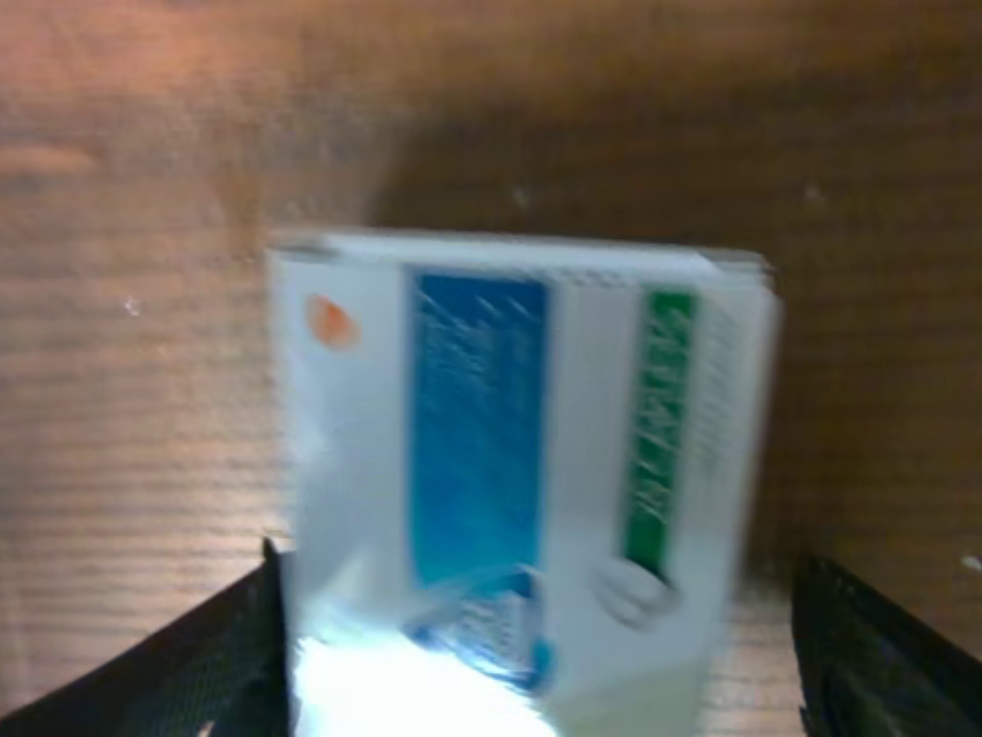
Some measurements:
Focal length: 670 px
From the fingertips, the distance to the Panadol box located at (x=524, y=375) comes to 4 centimeters.
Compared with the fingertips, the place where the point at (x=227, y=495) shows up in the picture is higher.
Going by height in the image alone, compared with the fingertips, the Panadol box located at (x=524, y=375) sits higher.
